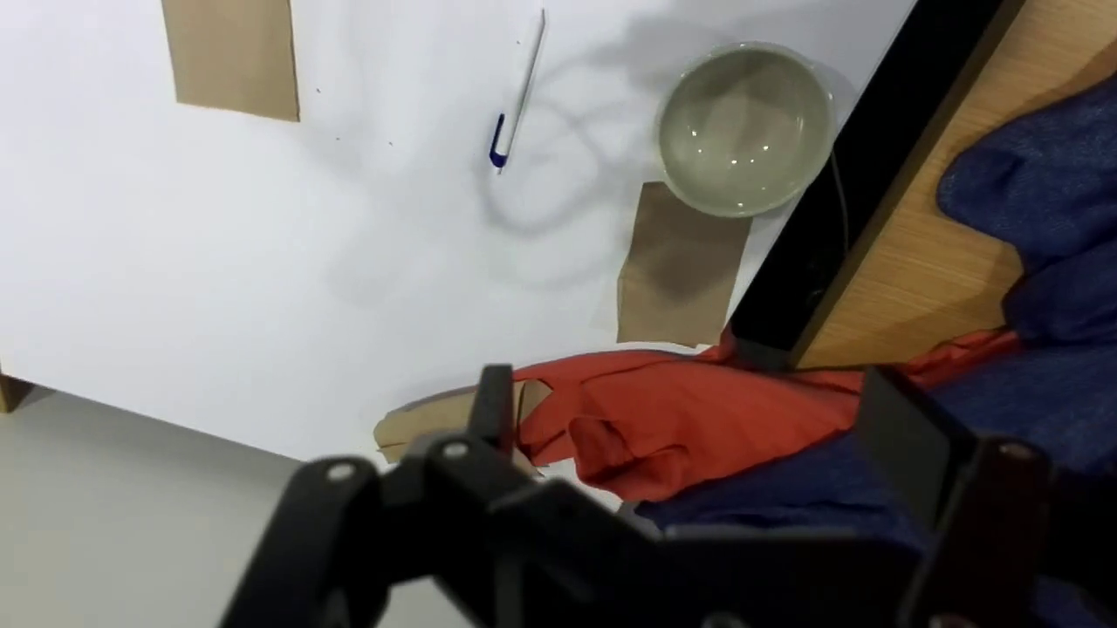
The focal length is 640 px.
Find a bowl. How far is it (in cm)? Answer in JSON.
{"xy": [746, 123], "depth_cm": 52.0}
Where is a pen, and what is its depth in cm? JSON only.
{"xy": [513, 112], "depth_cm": 53.5}
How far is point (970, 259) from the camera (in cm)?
57.9
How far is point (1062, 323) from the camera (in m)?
0.550
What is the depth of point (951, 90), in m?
0.525
